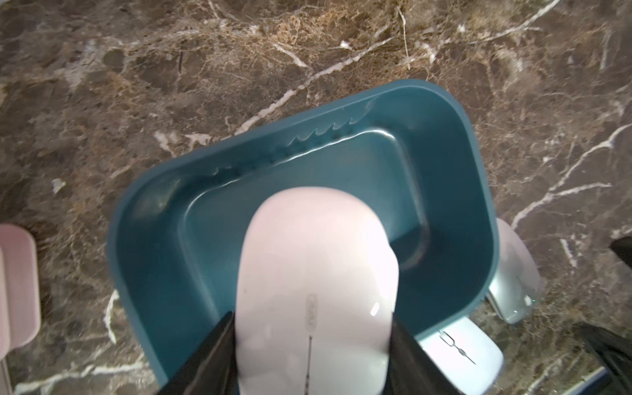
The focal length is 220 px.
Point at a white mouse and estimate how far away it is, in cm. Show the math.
Position in the image: (319, 269)
Opposite edges: (237, 291), (396, 291)
Span in pixels = 396 - 237 = 159 px
Actual span ≈ 5.6 cm
Distance = focal length * actual span / span in pixels = 220 * 5.6 / 159 = 7.7 cm
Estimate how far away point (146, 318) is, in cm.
13.2
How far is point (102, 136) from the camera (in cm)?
17.8
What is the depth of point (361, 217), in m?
0.08
